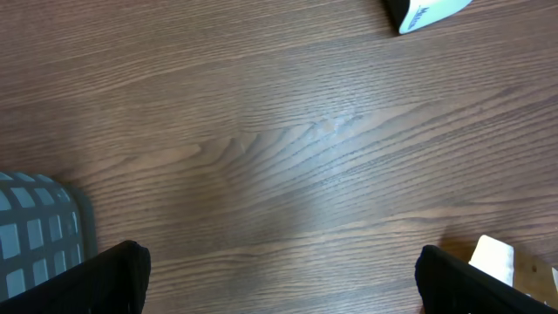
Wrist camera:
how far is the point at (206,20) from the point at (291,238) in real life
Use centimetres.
~27.0 centimetres
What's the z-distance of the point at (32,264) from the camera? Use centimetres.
21.2 centimetres from the camera.
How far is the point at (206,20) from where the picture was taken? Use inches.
Looks like 12.9 inches.
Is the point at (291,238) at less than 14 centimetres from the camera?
no
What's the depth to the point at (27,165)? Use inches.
Its depth is about 12.6 inches.
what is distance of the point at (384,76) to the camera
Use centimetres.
Estimated at 32.6 centimetres.
